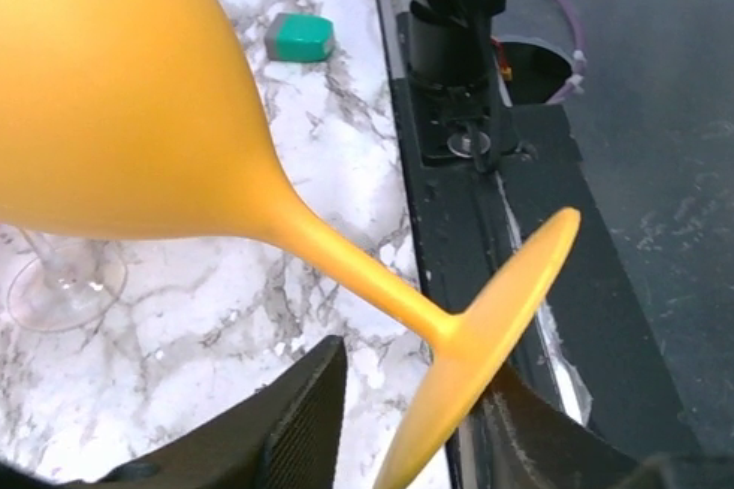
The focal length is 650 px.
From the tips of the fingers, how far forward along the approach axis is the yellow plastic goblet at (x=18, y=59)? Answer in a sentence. Along the gripper's pointing direction, the yellow plastic goblet at (x=18, y=59) lies ahead of the fingertips by 17 mm.
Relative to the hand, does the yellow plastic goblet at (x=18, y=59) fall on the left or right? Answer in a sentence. Horizontally, the yellow plastic goblet at (x=18, y=59) is offset from the gripper to the left.
